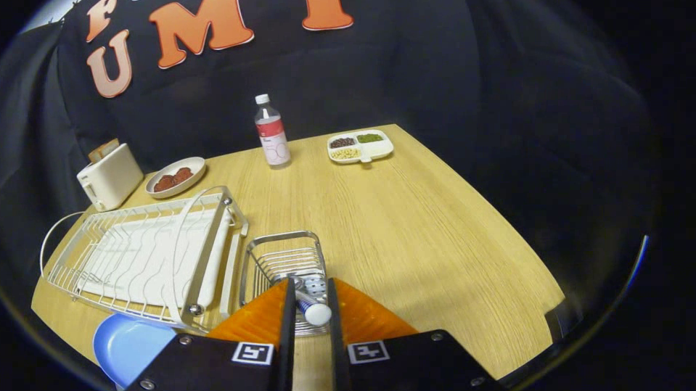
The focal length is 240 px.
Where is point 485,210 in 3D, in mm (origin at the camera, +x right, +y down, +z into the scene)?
(223, 30, 337)

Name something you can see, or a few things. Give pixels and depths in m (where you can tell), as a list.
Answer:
- wire basket (282, 261)
- spoon (313, 310)
- dish rack (143, 255): 0.293 m
- blue plate (128, 344)

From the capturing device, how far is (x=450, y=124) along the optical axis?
73.8 centimetres

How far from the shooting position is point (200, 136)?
0.653m

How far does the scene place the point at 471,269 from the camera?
0.835 feet

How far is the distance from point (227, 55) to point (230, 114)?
0.223m

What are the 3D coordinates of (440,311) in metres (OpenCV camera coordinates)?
(0.106, 0.143, 0.216)

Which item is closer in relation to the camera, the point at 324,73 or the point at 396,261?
the point at 396,261

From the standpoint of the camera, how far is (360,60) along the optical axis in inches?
23.97

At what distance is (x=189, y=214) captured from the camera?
37.2 cm

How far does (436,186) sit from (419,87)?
478mm

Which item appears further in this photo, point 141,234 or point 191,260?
point 141,234

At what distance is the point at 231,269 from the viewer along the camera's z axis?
0.275 m

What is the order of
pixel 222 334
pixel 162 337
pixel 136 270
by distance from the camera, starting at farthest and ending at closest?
pixel 136 270 → pixel 162 337 → pixel 222 334

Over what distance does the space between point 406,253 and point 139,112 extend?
36.62 inches

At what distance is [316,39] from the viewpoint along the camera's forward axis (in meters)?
0.546

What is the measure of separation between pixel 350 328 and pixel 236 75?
0.749 m

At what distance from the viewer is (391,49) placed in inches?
23.51
